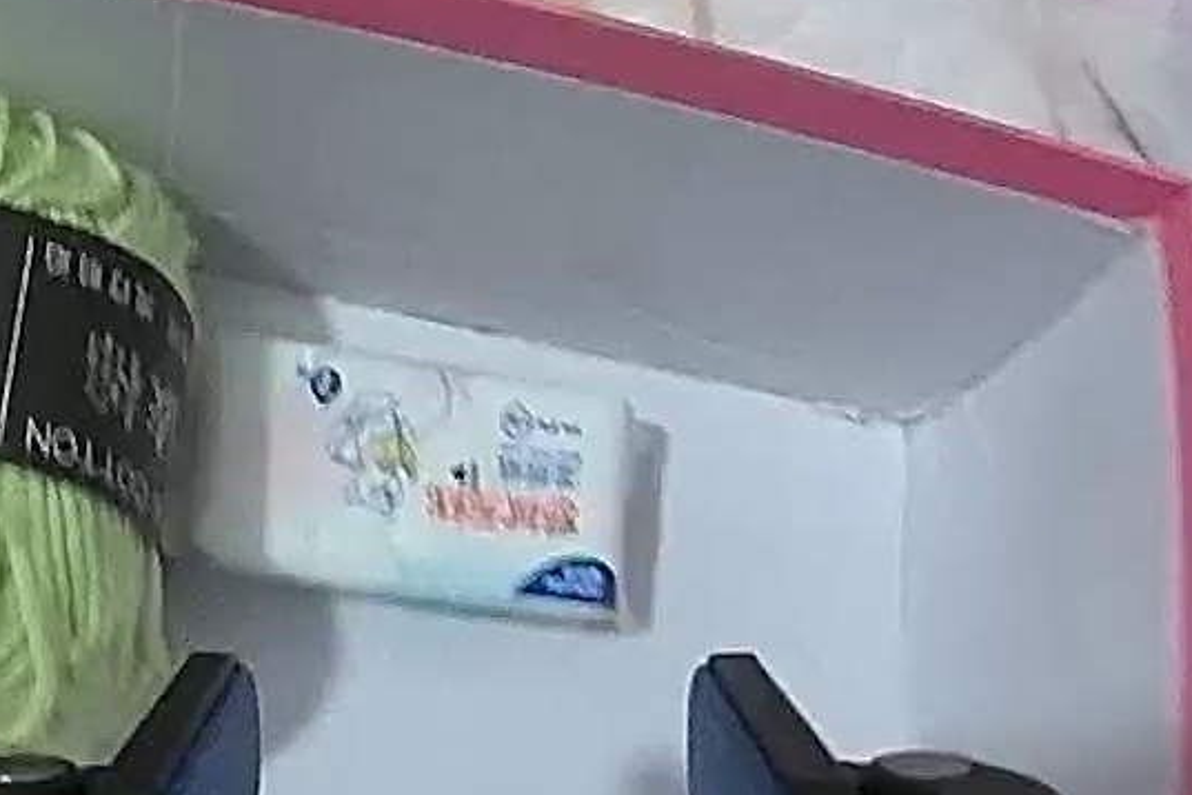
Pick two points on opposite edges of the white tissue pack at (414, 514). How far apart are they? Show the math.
Physical size: about 4.4 cm
Opposite edges: (397, 603), (444, 367)
Size in pixels = sqrt((444 - 397)^2 + (603 - 367)^2) = 241 px
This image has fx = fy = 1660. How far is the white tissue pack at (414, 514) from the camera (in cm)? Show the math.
Depth = focal length * physical size / size in pixels = 1660 * 4.4 / 241 = 30.3 cm
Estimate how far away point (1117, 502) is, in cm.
25.2
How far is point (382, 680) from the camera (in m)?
0.298
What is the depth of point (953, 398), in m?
0.323
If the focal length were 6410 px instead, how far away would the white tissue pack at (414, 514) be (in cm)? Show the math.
Depth = focal length * physical size / size in pixels = 6410 * 4.4 / 241 = 117.0 cm
